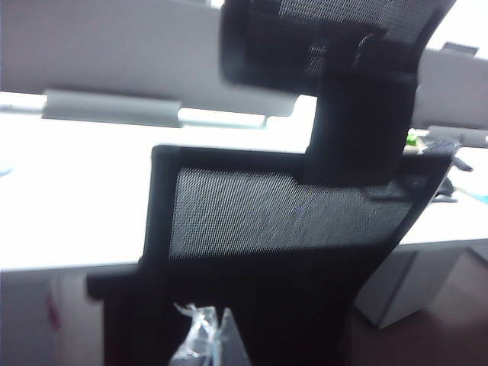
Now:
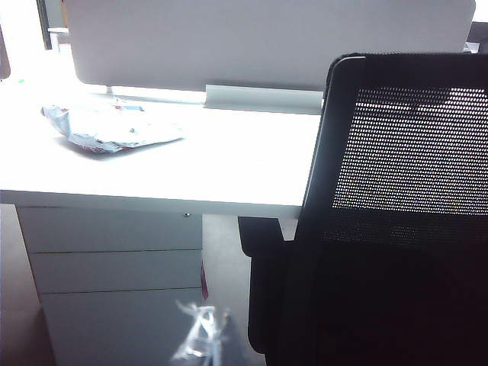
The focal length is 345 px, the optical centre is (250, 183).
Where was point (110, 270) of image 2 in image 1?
out of view
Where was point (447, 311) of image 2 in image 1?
[277, 325]
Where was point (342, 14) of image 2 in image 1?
[196, 26]
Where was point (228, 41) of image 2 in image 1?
[69, 41]
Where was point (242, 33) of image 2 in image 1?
[86, 34]
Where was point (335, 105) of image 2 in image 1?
[157, 182]
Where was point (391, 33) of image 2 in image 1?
hidden
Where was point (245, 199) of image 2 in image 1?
[78, 256]
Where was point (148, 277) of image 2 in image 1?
out of view
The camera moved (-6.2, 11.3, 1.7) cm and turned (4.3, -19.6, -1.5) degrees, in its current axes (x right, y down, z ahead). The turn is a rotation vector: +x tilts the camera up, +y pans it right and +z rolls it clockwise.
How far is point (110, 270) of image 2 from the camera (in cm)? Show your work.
Match in image 1: out of view, so can't triangulate
Depth by eye ≈ 84.2 cm
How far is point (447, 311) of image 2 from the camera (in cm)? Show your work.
Match in image 1: (277, 325)
Lens distortion: small
With the camera's turn undone = (277, 325) rotated by (-4.3, 19.6, 1.5) degrees = (403, 374)
Shift in y = 374 − 311 = 63 px
Pixels from centre = 374 − 183 = 191 px
Depth = (focal length × move down − pixels from centre × move ahead) / shift = (345 × 11.3 − 191 × 1.7) / 63 = (3898.5 − 324.7) / 63 = 3573.8 / 63 = 56.7 cm
